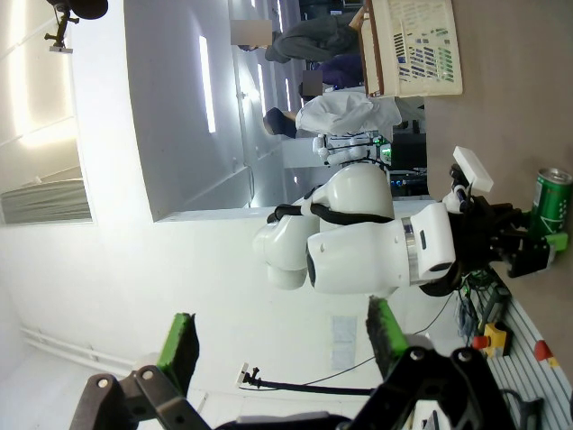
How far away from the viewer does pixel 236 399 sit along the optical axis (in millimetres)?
2725

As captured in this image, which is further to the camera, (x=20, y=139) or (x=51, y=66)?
(x=20, y=139)

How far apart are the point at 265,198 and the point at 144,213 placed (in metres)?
2.79

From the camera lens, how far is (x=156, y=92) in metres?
2.29

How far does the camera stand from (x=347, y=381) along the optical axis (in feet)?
7.90

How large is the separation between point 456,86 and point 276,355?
237.3 cm

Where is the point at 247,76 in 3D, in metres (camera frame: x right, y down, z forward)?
(-0.565, -2.004, 4.368)

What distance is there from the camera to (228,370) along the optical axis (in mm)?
2633

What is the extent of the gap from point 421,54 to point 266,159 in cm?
450.3

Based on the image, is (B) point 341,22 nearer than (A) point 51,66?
Yes

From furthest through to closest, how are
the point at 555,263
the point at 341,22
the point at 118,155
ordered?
the point at 118,155
the point at 341,22
the point at 555,263

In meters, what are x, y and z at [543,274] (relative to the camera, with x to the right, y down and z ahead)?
(0.381, 0.086, 0.366)

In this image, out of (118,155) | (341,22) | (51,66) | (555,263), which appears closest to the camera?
(555,263)

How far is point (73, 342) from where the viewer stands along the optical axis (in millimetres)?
2988

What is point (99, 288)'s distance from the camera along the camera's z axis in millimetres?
2593

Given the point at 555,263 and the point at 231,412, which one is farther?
the point at 231,412

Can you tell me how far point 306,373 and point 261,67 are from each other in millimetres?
4217

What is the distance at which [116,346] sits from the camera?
2832mm

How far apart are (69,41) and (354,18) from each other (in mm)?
2120

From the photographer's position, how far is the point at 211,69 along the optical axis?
10.920 feet

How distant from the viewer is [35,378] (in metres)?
2.73

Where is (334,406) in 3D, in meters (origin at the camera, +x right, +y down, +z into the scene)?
(0.426, 1.684, 2.497)

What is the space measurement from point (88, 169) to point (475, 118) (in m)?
2.54
